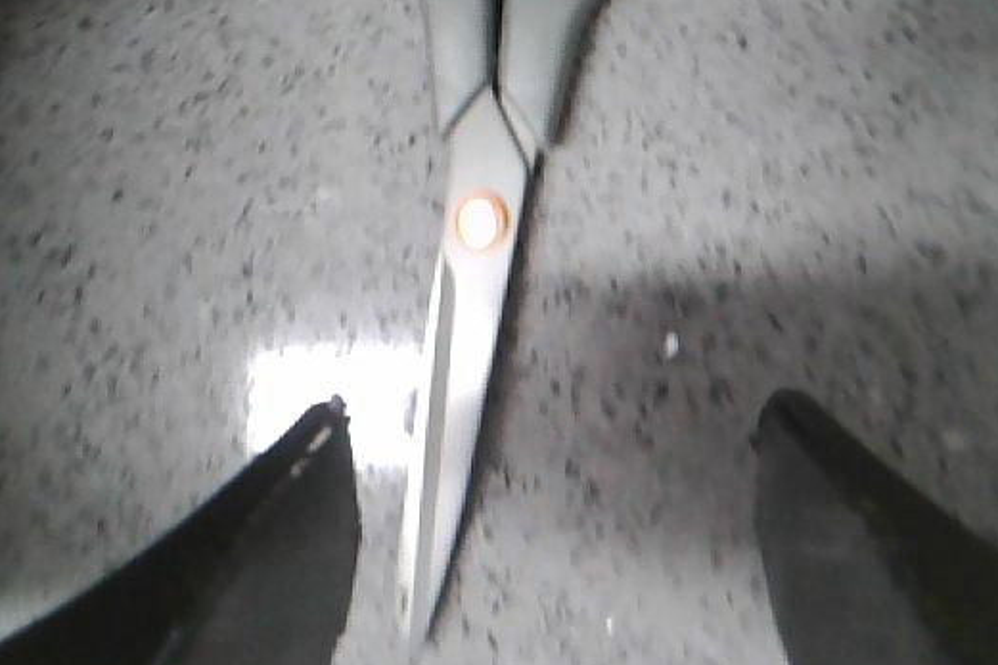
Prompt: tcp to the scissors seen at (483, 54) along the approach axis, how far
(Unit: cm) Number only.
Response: 8.0

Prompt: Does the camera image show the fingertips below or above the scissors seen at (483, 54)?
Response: Below

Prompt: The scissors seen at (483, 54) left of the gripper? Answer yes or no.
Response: Yes

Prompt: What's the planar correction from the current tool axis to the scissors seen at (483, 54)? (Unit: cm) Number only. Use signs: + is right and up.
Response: (-1.4, 3.6)

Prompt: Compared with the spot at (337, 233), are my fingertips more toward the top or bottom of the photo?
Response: Bottom

